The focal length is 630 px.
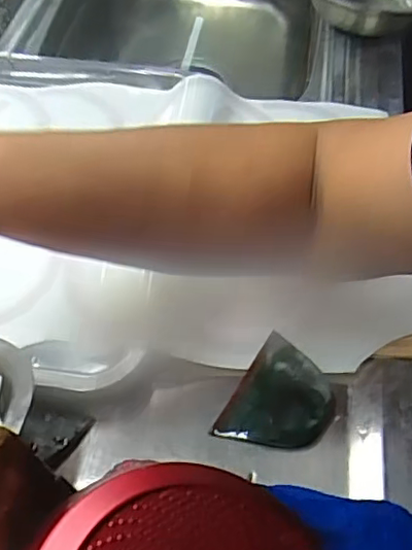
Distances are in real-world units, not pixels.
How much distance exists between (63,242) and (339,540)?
0.201 m

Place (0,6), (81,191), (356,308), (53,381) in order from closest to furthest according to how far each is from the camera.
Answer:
(81,191)
(53,381)
(356,308)
(0,6)

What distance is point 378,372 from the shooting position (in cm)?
42.3

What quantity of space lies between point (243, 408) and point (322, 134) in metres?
0.176

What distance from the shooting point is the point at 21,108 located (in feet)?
2.021

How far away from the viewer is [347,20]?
667 mm

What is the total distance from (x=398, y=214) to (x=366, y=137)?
0.050m

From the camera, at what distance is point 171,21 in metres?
0.893

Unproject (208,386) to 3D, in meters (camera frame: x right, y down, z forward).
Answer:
(0.002, 0.076, 0.421)

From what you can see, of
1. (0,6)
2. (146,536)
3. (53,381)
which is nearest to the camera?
(146,536)

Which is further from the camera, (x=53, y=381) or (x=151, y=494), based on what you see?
(x=53, y=381)

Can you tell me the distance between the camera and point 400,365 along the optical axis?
1.395ft

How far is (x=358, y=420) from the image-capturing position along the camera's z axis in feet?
1.335

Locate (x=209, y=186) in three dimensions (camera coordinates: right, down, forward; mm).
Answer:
(2, -44, 323)

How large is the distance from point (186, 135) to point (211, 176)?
1.13 inches

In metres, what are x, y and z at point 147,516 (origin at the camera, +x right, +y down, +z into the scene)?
(-0.022, 0.092, 0.235)

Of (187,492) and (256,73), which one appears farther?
(256,73)

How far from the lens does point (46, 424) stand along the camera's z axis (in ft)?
1.294

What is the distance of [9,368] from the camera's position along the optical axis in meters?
0.351

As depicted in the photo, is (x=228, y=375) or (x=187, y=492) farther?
(x=228, y=375)

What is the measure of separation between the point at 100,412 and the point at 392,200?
0.737 feet

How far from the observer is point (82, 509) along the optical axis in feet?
0.752

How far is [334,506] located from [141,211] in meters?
0.178
